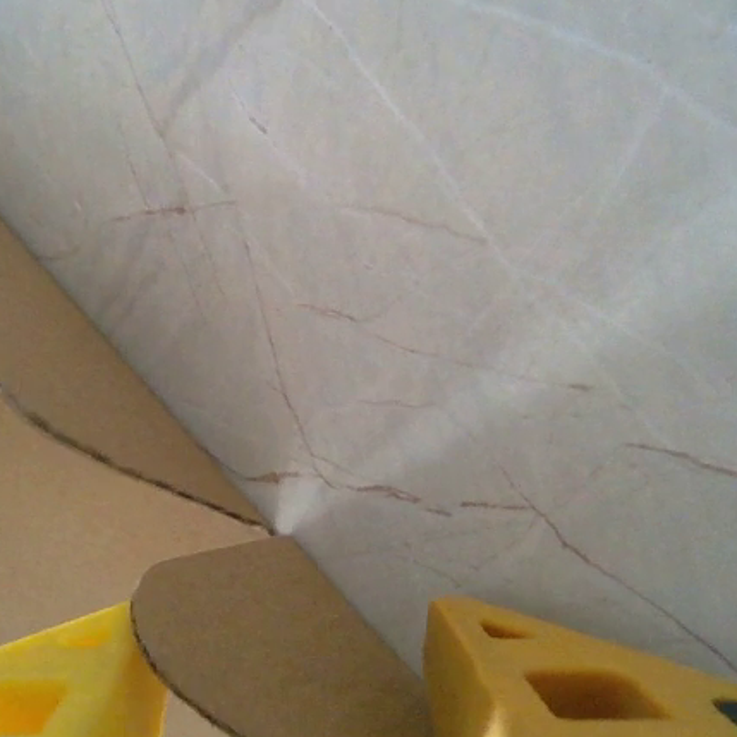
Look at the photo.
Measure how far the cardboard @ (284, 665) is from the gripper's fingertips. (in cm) 0.5
